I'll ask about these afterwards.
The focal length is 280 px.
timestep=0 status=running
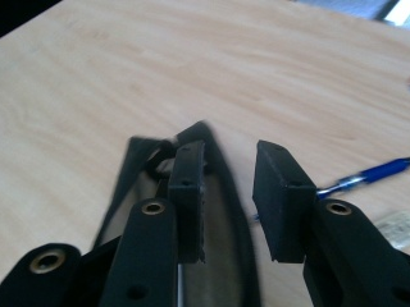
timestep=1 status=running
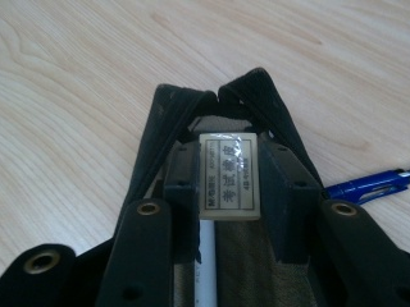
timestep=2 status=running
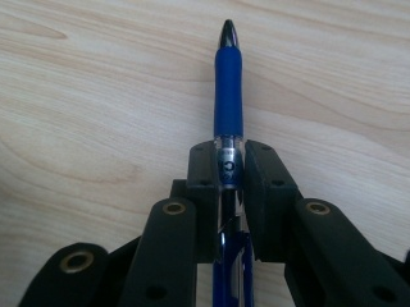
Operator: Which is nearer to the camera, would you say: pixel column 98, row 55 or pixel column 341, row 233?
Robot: pixel column 341, row 233
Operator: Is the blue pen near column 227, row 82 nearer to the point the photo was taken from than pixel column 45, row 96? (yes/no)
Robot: yes
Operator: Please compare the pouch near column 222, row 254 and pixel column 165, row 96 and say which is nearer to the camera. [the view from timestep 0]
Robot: the pouch near column 222, row 254
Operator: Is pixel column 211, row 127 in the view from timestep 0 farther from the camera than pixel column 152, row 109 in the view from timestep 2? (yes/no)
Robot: yes
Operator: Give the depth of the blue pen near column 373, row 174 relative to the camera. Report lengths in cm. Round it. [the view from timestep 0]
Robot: 23 centimeters
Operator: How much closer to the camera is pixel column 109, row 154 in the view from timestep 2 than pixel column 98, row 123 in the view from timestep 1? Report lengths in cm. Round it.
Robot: 9 centimeters
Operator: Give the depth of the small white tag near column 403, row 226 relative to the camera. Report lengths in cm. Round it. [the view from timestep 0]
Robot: 21 centimeters
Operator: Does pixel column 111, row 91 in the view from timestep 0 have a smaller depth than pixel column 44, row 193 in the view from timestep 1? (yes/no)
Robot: no
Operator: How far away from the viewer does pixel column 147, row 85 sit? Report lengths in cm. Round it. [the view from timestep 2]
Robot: 14 centimeters
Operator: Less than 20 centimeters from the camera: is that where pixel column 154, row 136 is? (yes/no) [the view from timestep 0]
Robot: no
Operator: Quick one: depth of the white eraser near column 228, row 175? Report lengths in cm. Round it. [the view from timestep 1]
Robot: 11 centimeters
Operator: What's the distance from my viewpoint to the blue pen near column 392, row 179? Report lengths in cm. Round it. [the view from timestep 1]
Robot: 17 centimeters
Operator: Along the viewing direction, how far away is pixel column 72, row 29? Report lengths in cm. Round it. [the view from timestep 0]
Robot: 42 centimeters
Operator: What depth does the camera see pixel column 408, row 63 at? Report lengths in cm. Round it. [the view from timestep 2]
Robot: 14 centimeters
